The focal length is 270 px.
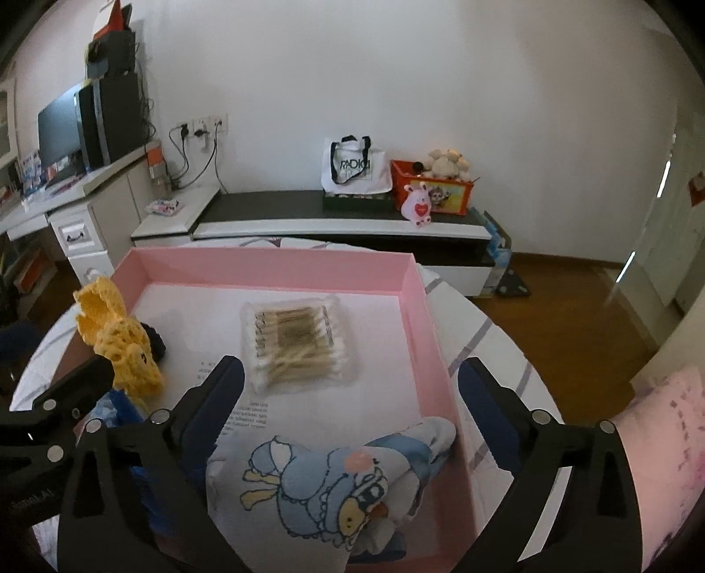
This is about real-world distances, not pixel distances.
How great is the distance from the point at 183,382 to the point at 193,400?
13.1 centimetres

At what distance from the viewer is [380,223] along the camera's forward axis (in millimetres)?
1014

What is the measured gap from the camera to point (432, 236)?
1.01 meters

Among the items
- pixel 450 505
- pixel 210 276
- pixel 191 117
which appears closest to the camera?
pixel 450 505

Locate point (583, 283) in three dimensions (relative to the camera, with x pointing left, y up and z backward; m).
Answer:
(-1.884, 0.003, -1.589)

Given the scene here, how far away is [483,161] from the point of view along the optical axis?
3.819 feet

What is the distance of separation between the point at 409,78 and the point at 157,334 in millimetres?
1233

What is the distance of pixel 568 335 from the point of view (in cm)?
117.0

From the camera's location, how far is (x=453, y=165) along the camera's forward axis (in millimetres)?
1025

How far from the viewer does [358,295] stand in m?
0.25

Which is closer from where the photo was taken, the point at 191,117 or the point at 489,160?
the point at 191,117

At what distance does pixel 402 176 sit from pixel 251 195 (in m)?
0.68

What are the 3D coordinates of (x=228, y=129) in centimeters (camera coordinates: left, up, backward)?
(53.5, 68.0, -97.4)

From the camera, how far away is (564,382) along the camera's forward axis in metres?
0.94

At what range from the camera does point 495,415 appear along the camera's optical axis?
70 millimetres

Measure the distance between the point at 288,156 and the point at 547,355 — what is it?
1.57 meters

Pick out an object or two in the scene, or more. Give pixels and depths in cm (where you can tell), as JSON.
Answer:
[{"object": "cartoon-printed cloth", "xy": [334, 481], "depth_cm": 7.3}, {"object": "pink cushion", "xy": [661, 441]}]

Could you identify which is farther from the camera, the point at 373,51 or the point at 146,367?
the point at 373,51
